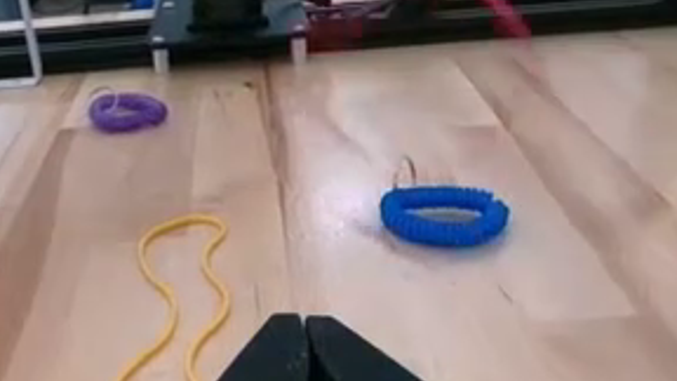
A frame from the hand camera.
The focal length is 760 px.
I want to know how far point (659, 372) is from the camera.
27.7 cm
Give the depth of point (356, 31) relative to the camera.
61.0 cm
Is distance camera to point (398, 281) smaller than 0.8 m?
Yes
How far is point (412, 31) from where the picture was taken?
61.5 cm
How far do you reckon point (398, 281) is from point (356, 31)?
32.6 cm
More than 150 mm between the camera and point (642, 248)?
Yes
